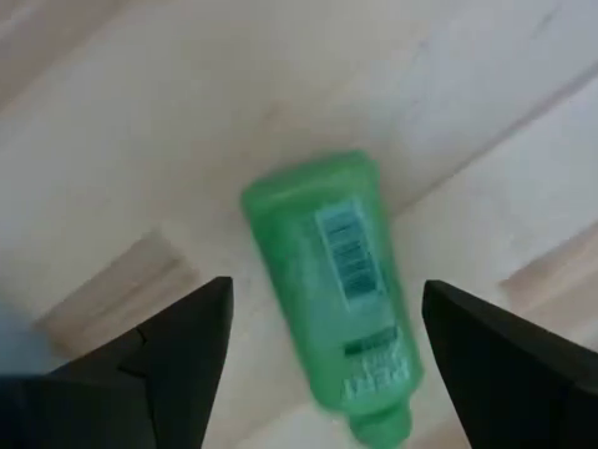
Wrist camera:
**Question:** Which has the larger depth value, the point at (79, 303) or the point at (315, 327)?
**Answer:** the point at (79, 303)

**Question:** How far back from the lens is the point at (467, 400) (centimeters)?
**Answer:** 8.5 cm

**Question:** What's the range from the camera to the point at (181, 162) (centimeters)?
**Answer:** 12.4 cm

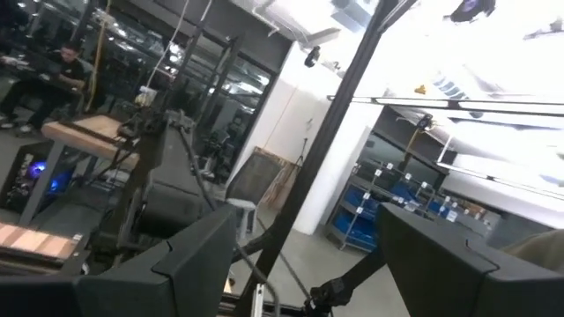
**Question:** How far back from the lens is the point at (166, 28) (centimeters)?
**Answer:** 401.2 cm

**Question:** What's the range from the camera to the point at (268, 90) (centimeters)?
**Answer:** 459.2 cm

